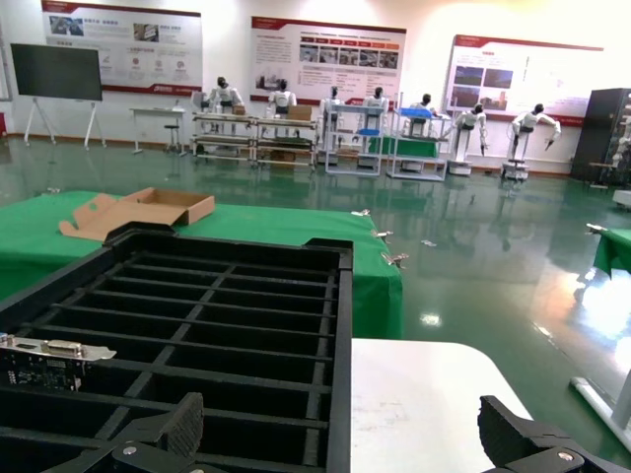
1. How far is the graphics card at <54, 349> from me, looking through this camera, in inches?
Looking through the camera, the graphics card at <54, 349> is about 11.6 in away.
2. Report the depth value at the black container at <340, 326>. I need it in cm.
Measured from the camera, the black container at <340, 326> is 37.5 cm away.
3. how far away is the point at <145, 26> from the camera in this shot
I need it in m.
The distance between the lens and the point at <145, 26> is 5.888 m.
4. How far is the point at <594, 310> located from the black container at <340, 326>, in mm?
The distance from the point at <594, 310> to the black container at <340, 326> is 2839 mm.
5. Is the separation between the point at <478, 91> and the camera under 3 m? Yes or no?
No
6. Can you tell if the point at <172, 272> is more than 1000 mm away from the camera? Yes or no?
No
